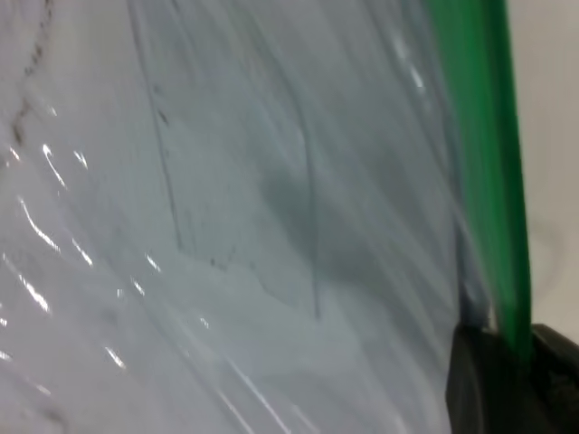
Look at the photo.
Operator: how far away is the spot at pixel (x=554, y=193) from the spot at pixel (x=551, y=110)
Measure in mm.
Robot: 37
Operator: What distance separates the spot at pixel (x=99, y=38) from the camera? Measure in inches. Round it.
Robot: 9
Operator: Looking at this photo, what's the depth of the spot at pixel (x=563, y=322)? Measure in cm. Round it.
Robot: 25
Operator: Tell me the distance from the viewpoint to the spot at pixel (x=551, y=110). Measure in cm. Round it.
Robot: 25
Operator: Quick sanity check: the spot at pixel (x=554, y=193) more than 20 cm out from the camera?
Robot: yes
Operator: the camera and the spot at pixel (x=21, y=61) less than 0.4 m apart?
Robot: yes
